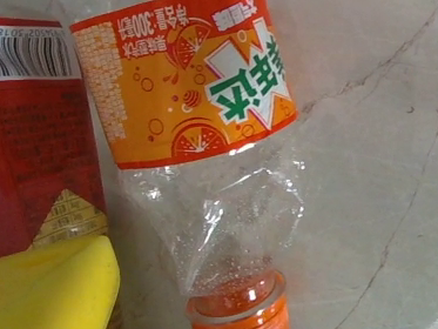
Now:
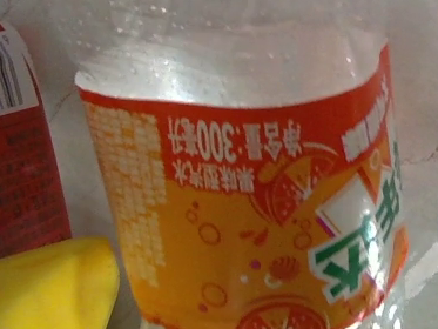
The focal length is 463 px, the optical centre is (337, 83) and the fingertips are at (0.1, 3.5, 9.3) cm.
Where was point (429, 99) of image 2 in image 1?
[338, 49]
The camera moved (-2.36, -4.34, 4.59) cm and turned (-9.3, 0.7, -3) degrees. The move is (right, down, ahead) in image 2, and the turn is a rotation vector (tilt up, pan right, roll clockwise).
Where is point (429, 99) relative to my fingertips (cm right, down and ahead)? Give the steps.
In image 1: (338, 49)
Lens distortion: small
Without the rotation = (338, 49) rotated by (9.3, -0.7, 3) degrees = (336, -28)
Shift in y = -28 - 99 = -127 px
Pixels from centre = -28 - 83 = -111 px
Depth = (focal length · move down - pixels from centre · move ahead) / shift = (463 · (-4.34) - (-111) · 4.59) / (-127) = (-2009.42 - (-509.49)) / (-127) = -1499.93 / (-127) = 11.8 cm
Right of the camera = (x - centre x) · depth / focal length = (429 - 337) · 11.8 / 463 = 2.3 cm
Down from the camera = (y - centre y) · depth / focal length = (99 - 83) · 11.8 / 463 = 0.4 cm
Offset = (right, down, depth) - fingertips = (2.3, 0.4, 11.8) - (0.1, 3.5, 9.3) = (2.2, -3.1, 2.5) cm
If I closed now, would that point be between the fingertips? no
